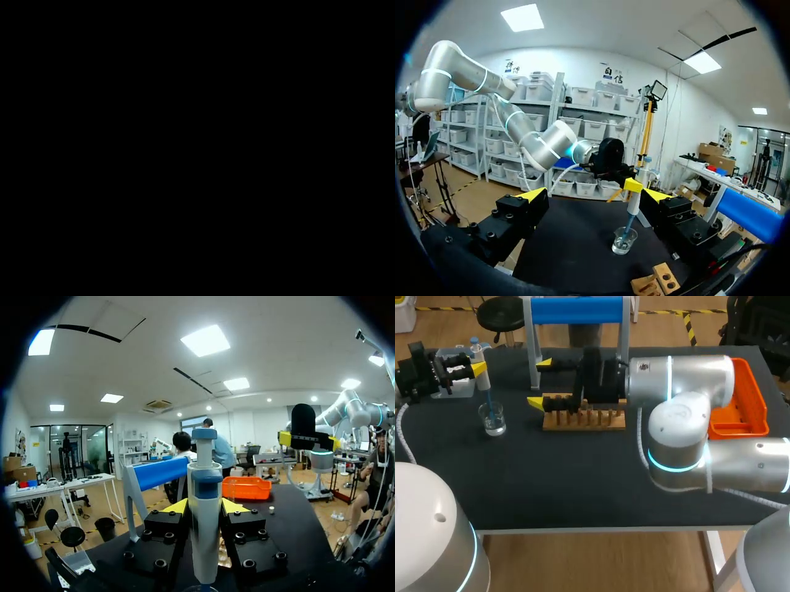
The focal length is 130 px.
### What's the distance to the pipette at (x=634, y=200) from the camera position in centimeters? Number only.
27

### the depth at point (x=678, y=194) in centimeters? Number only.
183

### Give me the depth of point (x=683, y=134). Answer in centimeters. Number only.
245

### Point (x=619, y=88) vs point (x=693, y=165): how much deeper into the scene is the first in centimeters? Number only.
47

